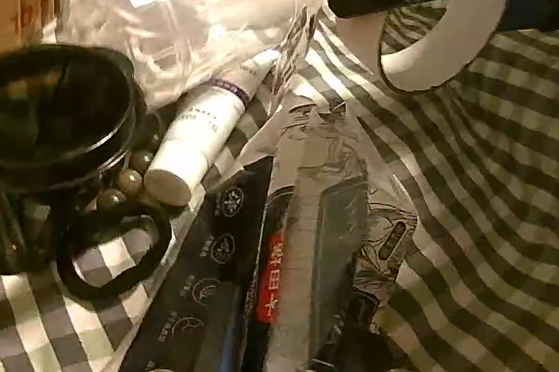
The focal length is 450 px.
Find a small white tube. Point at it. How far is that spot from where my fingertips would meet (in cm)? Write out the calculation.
Where the fingertips would meet: pixel (275, 303), depth ~ 13.1 cm
Small white tube: pixel (210, 112), depth ~ 18.7 cm
Forward = object depth - fingertip depth = 18.7 - 13.1 = 5.6 cm
Right of the fingertips ~ -2.7 cm
Down from the fingertips ~ -6.7 cm
Distance = sqrt(forward**2 + right**2 + down**2) = sqrt(5.6**2 + (-2.7)**2 + (-6.7)**2) = 9.1 cm
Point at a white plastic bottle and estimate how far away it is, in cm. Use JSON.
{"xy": [190, 11], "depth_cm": 16.2}
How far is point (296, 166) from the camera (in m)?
0.122
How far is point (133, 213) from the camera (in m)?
0.162
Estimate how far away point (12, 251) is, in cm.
12.8
